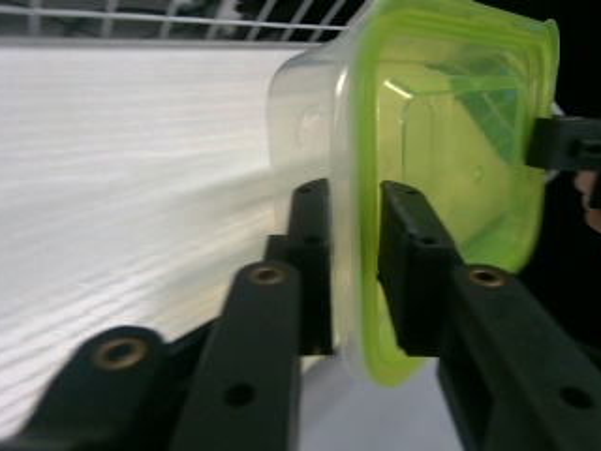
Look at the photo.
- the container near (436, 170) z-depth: 7.5 inches
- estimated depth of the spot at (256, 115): 17.6 inches
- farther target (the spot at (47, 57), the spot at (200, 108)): The spot at (200, 108)
